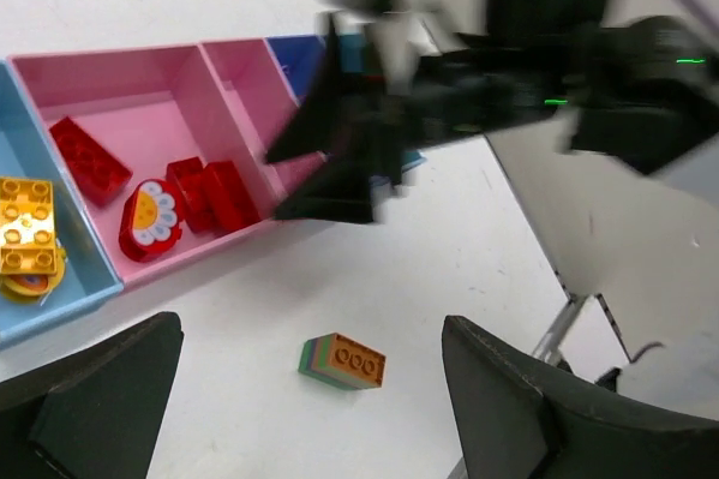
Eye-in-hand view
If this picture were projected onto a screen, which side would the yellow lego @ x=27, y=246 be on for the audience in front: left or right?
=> left
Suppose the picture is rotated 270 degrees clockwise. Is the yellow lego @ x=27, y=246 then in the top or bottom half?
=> bottom
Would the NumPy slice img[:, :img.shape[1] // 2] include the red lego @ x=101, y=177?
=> yes
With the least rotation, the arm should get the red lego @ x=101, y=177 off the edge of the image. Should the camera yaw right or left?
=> right
